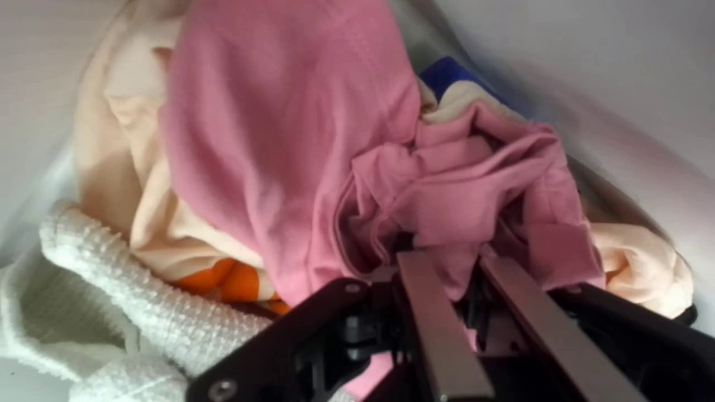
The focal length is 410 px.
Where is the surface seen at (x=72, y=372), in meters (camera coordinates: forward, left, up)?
(0.160, 0.112, -0.066)

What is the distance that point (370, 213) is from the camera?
142 millimetres

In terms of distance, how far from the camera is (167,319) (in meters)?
0.164

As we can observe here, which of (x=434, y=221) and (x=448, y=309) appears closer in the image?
(x=448, y=309)

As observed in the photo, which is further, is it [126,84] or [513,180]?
[126,84]

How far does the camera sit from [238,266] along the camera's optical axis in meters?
0.186

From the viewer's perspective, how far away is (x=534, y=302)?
0.347 ft

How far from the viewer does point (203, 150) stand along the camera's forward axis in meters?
0.145

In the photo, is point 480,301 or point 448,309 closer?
point 448,309

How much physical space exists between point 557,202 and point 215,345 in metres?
0.142

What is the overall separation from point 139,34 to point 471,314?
15.2 centimetres

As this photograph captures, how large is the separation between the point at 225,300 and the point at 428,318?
11.9 centimetres

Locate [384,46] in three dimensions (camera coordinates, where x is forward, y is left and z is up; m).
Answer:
(0.141, -0.008, 0.054)

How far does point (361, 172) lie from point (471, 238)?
4.2 centimetres

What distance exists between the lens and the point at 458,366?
0.079 meters

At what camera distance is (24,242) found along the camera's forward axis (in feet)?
0.682

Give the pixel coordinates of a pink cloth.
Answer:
[267, 122]

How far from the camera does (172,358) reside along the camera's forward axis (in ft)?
0.538
